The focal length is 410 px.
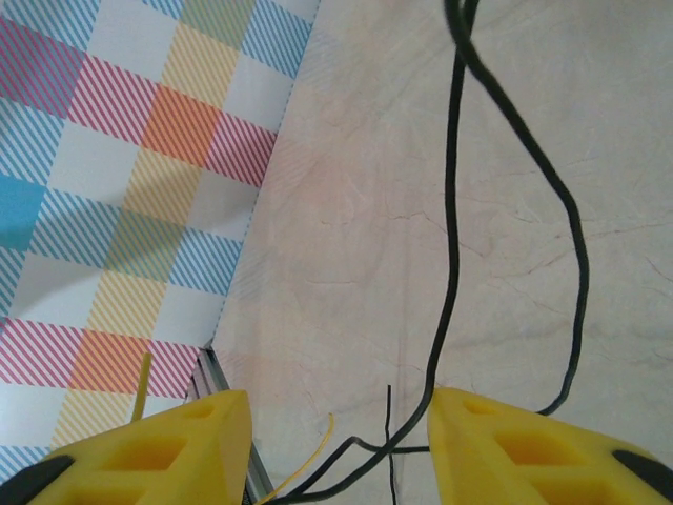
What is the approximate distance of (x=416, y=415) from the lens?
20.4cm

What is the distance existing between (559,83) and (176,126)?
50.6cm

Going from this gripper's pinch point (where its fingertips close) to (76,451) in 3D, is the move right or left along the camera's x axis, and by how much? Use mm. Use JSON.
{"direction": "left", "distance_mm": 43}

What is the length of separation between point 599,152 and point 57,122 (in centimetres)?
57.9

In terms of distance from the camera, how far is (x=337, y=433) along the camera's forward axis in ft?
0.880

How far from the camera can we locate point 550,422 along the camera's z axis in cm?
7.2

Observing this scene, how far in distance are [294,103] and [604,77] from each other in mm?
421

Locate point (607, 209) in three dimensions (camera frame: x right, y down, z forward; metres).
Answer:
(0.104, -0.017, 0.155)

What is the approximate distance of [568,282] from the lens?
16.1 cm

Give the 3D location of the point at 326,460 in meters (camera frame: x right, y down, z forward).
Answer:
(-0.003, 0.136, 0.271)

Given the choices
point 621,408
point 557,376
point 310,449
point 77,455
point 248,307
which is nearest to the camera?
point 77,455

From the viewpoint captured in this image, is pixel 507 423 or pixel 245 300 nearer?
pixel 507 423

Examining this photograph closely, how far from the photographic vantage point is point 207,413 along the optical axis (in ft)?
0.261

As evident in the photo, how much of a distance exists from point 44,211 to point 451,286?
529mm

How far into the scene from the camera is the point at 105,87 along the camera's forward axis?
525 mm

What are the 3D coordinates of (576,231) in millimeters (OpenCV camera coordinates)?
(98, -9, 163)

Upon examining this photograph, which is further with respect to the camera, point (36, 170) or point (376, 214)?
point (36, 170)

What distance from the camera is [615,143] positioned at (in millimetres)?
158

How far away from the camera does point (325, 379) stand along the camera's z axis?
29.8 cm

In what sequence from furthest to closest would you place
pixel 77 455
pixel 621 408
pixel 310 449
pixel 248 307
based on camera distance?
pixel 248 307
pixel 310 449
pixel 621 408
pixel 77 455

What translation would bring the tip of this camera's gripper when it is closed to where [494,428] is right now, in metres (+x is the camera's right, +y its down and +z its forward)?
(0.027, -0.005, -0.022)

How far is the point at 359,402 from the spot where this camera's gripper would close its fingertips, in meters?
0.174

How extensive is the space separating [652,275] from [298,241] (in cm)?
30.8

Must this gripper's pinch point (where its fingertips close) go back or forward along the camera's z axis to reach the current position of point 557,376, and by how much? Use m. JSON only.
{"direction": "forward", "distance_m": 0.062}

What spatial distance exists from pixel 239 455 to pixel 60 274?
0.566 metres

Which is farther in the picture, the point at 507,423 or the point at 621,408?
the point at 621,408

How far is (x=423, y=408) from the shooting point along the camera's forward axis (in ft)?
0.668
